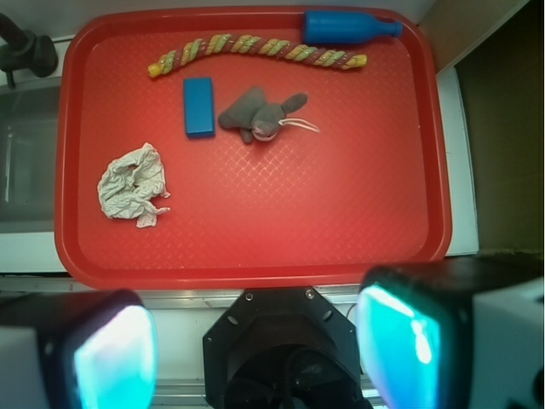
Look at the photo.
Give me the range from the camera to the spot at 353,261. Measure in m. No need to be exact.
0.30 m
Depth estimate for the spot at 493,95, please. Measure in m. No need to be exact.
0.27 m
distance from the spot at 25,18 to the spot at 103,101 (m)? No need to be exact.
0.14 m
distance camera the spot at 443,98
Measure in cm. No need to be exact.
32 cm
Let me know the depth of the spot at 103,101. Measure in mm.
311 mm
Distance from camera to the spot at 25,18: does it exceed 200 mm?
yes
